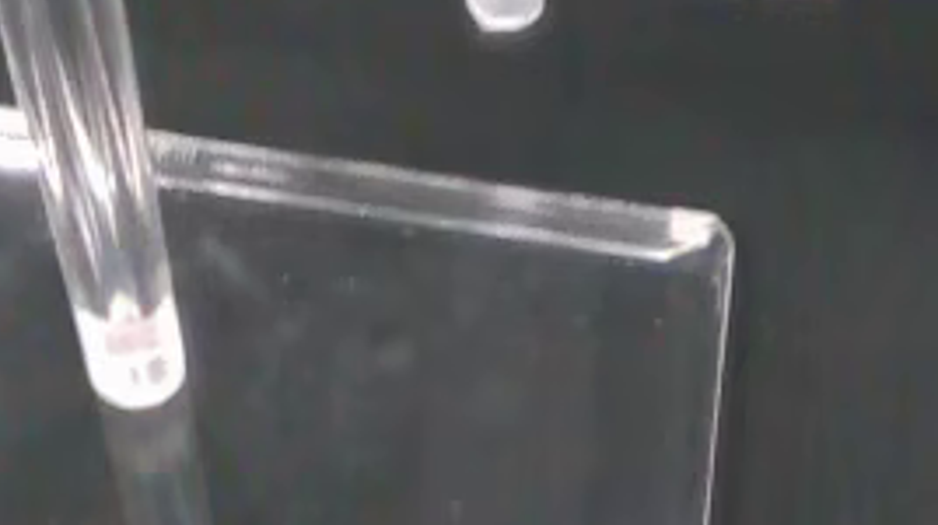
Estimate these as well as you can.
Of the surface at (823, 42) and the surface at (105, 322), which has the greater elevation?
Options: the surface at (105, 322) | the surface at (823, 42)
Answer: the surface at (105, 322)
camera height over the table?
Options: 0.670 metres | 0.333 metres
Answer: 0.333 metres
